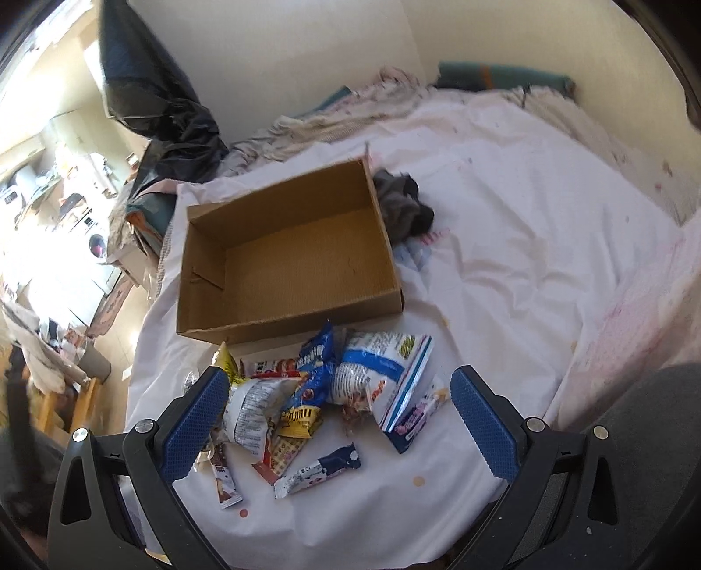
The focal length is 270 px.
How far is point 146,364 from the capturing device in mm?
415

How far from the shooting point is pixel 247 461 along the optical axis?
0.25 m

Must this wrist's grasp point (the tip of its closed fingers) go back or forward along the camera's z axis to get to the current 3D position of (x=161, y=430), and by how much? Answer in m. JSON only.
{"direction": "back", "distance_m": 0.067}

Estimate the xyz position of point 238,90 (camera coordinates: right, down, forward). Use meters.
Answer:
(-0.642, -1.275, 1.277)

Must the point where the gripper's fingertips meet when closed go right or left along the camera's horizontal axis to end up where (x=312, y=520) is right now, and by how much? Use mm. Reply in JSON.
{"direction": "left", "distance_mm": 27}

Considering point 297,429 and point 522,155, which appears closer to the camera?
point 297,429

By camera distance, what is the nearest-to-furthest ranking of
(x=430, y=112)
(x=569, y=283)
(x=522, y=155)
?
1. (x=569, y=283)
2. (x=522, y=155)
3. (x=430, y=112)

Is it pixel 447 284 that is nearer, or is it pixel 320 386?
pixel 320 386

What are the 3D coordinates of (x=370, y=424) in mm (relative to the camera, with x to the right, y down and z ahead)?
(31, 131, 242)

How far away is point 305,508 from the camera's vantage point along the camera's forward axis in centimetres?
19.4

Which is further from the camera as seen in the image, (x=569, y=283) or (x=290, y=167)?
(x=290, y=167)

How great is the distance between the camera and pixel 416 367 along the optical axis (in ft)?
0.81

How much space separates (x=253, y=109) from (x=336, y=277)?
1630mm

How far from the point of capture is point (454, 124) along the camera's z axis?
2.043ft

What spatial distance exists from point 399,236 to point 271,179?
1.814ft

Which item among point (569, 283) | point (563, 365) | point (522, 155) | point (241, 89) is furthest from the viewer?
point (241, 89)

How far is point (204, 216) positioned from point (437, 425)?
16.06 inches

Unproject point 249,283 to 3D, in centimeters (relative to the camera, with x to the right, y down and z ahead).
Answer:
(-14.4, -1.3, 41.8)

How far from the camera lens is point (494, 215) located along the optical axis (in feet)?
1.17

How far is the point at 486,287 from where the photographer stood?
0.993 feet

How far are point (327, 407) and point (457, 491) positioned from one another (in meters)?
0.16

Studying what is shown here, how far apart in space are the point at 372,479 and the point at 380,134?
0.90 m

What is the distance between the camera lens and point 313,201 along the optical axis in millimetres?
379

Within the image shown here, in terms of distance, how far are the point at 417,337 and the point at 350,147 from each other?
71.6 cm

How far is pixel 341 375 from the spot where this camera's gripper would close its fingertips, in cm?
12.3

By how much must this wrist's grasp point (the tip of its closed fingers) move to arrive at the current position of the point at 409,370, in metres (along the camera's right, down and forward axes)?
(0.065, 0.038, 0.113)

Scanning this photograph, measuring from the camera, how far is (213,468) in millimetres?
242
